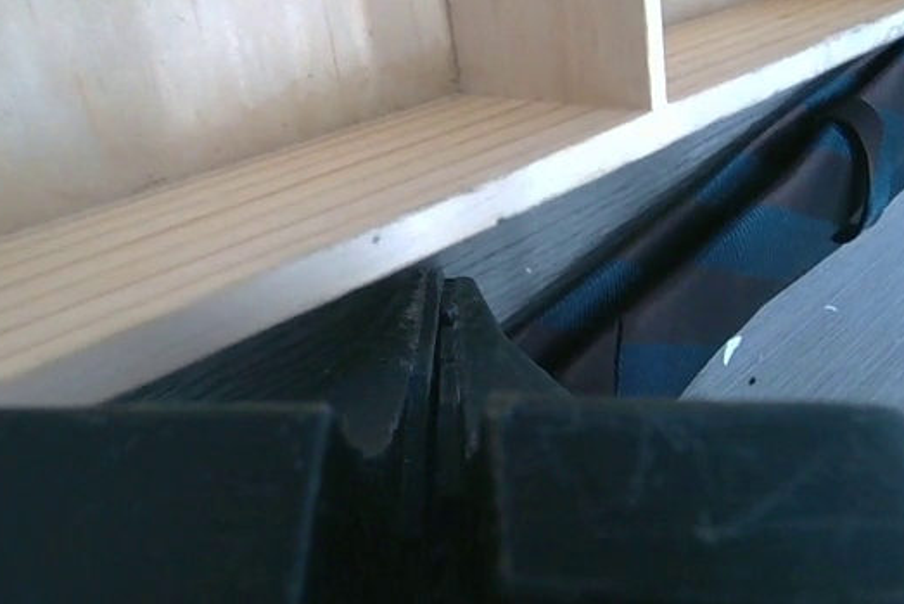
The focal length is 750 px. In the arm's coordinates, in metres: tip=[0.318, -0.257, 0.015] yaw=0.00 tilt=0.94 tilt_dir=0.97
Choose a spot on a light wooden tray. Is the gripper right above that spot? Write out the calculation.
Light wooden tray: pixel (178, 37)
Going straight down, the gripper lands at: (431, 285)
Gap right in the picture: about -0.049 m
Gap up in the picture: about 0.047 m
Picture right, in the arm's axes = (cos(yaw), sin(yaw)) = (cos(0.00), sin(0.00)) = (1.000, 0.000)
Picture up, in the arm's axes = (-sin(yaw), cos(yaw)) = (0.000, 1.000)
Move = gap right * picture right + gap up * picture up = -0.049 * (1.000, 0.000) + 0.047 * (0.000, 1.000) = (-0.049, 0.047) m
New position = tip + move = (0.318, -0.257) + (-0.049, 0.047) = (0.269, -0.210) m
Distance to move = sqrt((-0.049)^2 + 0.047^2) = 0.068 m
Lined up (within 0.02 m)? 0.068 >= 0.02, so no
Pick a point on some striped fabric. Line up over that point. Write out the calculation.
Striped fabric: pixel (631, 331)
Going straight down, the gripper lands at: (431, 285)
Gap right in the picture: about 0.053 m
Gap up in the picture: about -0.019 m
Picture right, in the arm's axes = (cos(yaw), sin(yaw)) = (cos(0.00), sin(0.00)) = (1.000, 0.000)
Picture up, in the arm's axes = (-sin(yaw), cos(yaw)) = (0.000, 1.000)
Move = gap right * picture right + gap up * picture up = 0.053 * (1.000, 0.000) + (-0.019) * (0.000, 1.000) = (0.053, -0.019) m
New position = tip + move = (0.318, -0.257) + (0.053, -0.019) = (0.371, -0.276) m
Distance to move = sqrt(0.053^2 + (-0.019)^2) = 0.056 m
Already lined up (within 0.02 m)? 0.056 >= 0.02, so no
